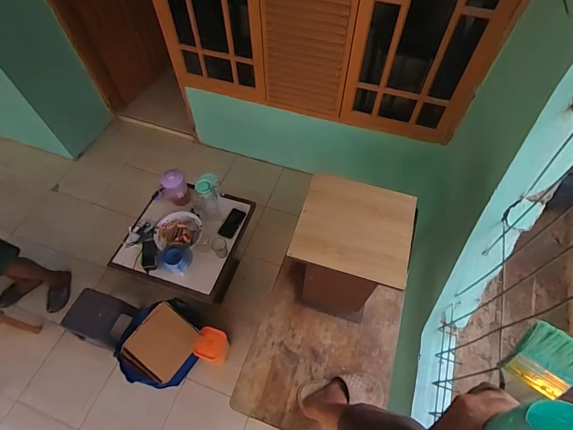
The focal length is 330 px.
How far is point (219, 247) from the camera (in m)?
1.492
